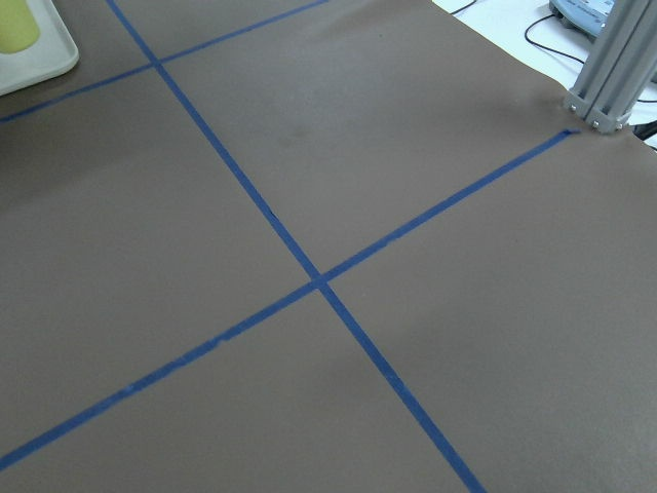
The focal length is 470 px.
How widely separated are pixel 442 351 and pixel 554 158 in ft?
0.89

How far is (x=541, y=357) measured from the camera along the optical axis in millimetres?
401

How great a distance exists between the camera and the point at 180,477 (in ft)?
1.15

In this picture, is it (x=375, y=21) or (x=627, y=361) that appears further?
(x=375, y=21)

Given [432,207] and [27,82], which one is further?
[27,82]

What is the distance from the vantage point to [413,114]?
1.872 ft

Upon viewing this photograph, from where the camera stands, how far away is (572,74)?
0.77 metres

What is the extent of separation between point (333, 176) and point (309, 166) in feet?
0.10

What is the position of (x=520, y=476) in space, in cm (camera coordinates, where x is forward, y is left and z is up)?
(35.1, -14.2, -17.1)

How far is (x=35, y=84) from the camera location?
612 millimetres

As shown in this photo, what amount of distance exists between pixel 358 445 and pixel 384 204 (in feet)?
0.78

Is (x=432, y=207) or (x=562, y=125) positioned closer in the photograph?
(x=432, y=207)

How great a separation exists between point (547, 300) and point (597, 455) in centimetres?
13.1

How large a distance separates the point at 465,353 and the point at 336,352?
11.0cm

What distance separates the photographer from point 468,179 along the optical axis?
1.682 ft

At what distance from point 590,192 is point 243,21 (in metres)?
0.52

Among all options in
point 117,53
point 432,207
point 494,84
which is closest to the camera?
point 432,207

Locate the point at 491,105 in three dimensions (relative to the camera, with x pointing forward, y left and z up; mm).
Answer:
(578, -197, 170)

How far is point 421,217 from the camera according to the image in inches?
19.10

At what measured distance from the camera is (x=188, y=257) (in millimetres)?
461

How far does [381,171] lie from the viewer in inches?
20.50

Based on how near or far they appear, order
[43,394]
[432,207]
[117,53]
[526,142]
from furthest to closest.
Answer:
[117,53] → [526,142] → [432,207] → [43,394]

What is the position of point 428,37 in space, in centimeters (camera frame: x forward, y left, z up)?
(65.7, -13.7, 28.7)
